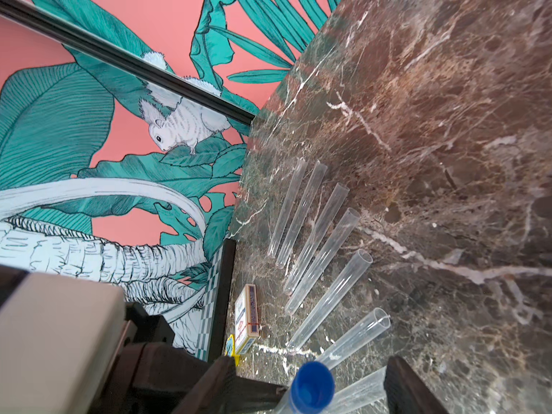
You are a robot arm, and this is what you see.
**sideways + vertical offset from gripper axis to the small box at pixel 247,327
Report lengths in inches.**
left 3.7 inches, down 8.3 inches

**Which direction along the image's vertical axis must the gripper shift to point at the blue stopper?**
down

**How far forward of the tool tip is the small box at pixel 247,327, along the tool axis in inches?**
8.1 inches

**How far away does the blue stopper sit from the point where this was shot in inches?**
3.9 inches

